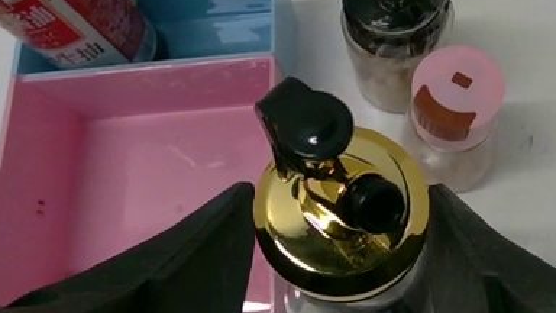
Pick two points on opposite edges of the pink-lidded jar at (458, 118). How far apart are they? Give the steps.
Physical size ≈ 4.3 cm
Endpoints: (410, 110), (495, 125)
Size in the image = √((495 − 410)² + (125 − 110)²) = 86 px
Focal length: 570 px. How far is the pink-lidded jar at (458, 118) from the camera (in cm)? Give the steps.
Distance from the camera = focal length × physical size ÷ size in the image = 570 × 4.3 ÷ 86 = 28.5 cm
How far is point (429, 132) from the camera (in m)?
0.293
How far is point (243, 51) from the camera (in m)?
0.420
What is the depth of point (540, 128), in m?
0.382
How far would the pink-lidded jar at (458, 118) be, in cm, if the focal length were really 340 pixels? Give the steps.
Distance from the camera = focal length × physical size ÷ size in the image = 340 × 4.3 ÷ 86 = 17.0 cm
